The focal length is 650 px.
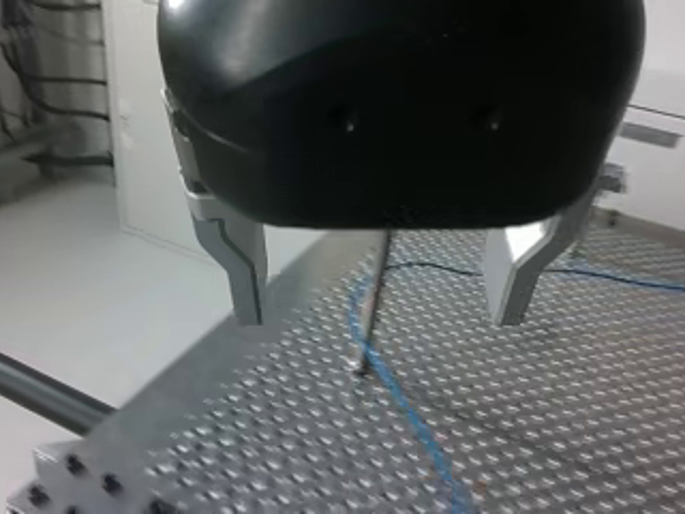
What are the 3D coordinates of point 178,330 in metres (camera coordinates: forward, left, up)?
(1.605, 0.407, -0.184)

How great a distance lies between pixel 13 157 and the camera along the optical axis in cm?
199.6

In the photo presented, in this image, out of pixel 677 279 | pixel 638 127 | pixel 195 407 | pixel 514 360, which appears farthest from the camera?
pixel 638 127

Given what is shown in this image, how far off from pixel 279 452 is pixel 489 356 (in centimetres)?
21.7

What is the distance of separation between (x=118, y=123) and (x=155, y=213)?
26.8cm

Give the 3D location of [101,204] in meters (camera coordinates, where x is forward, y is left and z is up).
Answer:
(2.110, 0.782, 0.170)

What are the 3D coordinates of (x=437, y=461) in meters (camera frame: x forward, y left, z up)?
(0.460, -0.068, -0.145)

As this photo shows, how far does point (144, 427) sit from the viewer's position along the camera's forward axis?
453 millimetres

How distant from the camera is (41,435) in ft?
4.310

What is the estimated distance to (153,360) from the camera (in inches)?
59.12

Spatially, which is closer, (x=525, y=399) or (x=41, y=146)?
(x=525, y=399)

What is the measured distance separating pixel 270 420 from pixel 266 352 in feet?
0.257

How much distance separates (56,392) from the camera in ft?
1.645

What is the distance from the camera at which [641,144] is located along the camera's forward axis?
1.235 meters

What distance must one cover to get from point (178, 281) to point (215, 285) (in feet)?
0.333

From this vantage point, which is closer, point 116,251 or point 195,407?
point 195,407

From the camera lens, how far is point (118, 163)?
187.8cm

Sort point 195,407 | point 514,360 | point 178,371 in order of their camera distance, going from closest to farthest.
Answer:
point 195,407 < point 178,371 < point 514,360

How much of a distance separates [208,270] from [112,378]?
48.6 cm

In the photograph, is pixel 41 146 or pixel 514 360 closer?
pixel 514 360

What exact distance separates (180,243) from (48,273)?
365mm

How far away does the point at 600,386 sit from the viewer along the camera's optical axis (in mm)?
554

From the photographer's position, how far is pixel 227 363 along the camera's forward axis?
1.711ft
